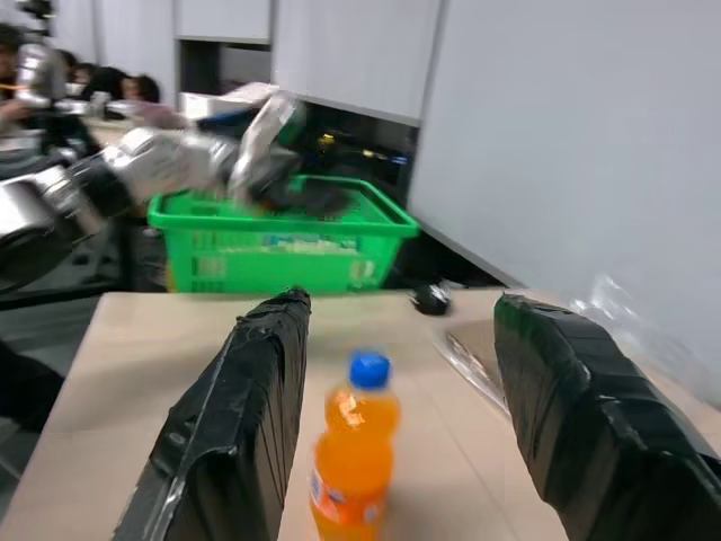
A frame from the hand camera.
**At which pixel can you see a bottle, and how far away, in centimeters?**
column 355, row 450, 30 centimetres

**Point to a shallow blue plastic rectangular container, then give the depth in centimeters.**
No shallow blue plastic rectangular container in this image.

